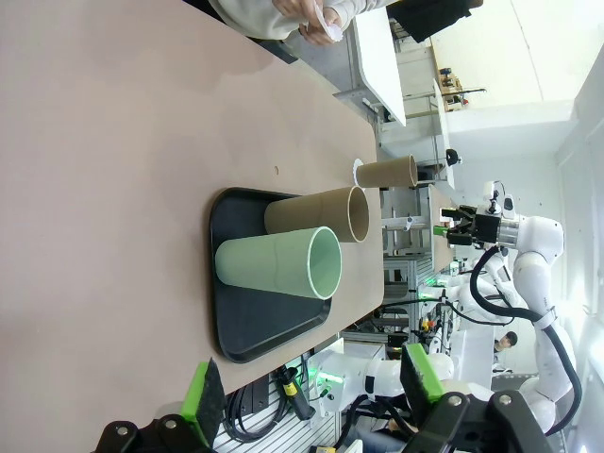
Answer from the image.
Query: Need to know if the spot at pixel (361, 25) is further from the camera than the spot at pixel (509, 146). Format: JSON
Result: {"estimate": false}
Query: The spot at pixel (509, 146) from the spot at pixel (135, 142), distance? In metres, please. Format: JSON
Result: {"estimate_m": 4.80}
Query: How far apart, point to point, are the spot at pixel (448, 93) and the spot at pixel (298, 200)? In metres, please. Format: JSON
Result: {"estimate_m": 4.20}
